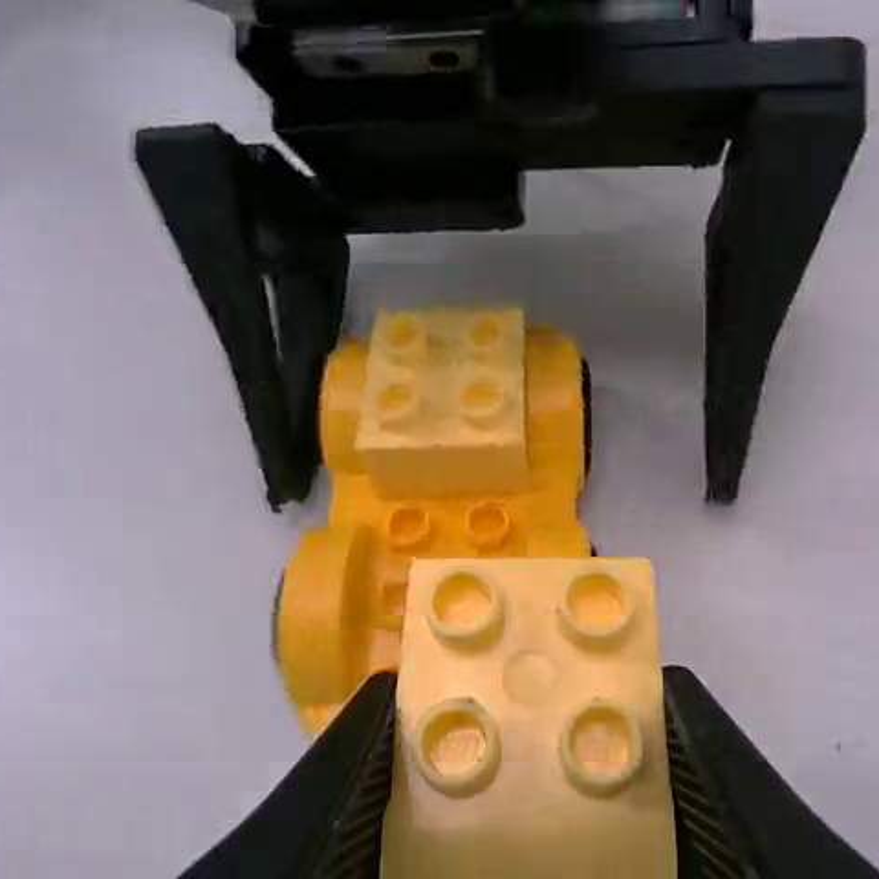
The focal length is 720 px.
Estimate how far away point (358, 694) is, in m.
0.084
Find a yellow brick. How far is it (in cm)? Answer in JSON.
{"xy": [442, 420], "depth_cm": 14.2}
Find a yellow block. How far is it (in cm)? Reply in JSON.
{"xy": [530, 742], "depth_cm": 8.0}
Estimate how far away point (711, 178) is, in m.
0.240
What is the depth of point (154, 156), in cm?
13.9
